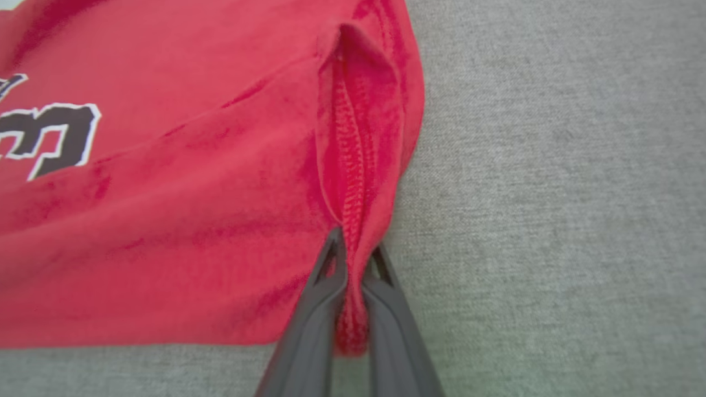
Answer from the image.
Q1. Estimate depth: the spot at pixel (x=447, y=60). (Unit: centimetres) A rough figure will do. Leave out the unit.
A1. 13

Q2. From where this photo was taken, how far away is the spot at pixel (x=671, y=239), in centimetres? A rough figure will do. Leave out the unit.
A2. 9

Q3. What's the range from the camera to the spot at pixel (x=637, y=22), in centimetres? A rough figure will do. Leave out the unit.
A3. 13

